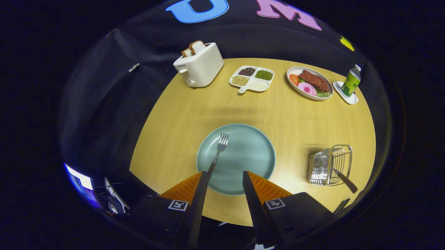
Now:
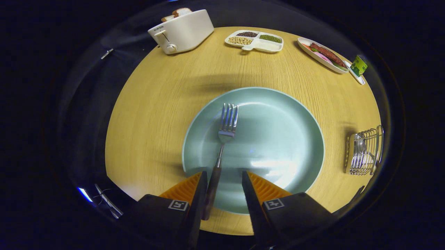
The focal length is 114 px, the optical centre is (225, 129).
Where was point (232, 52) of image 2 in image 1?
[233, 92]
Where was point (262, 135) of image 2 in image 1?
[240, 150]
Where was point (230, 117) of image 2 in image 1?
[224, 139]
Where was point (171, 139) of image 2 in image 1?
[190, 148]
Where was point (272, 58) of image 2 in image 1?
[259, 96]
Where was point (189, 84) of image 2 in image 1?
[204, 116]
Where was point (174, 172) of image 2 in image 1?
[189, 167]
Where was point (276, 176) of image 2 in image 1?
hidden
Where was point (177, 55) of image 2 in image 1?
[196, 88]
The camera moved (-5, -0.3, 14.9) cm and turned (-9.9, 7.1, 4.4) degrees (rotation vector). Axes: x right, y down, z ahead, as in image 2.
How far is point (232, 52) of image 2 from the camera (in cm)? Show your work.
In image 1: (233, 92)
Lens distortion: too large to triangulate
Depth ≈ 22.8 cm
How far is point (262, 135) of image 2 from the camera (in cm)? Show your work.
In image 1: (240, 150)
Lens distortion: small
With the camera's turn undone = (240, 150) rotated by (9.9, -7.1, -4.4) degrees = (226, 129)
Disparity in x = 226 - 262 = -36 px
Pixels from centre = 226 - 225 = 1 px
Depth = (focal length * move right - pixels from centre * move ahead) / disparity = (114 * (-5) - 1 * 14.9) / (-36) = (-570 - 14.9) / (-36) = -584.9 / (-36) = 16.2 cm
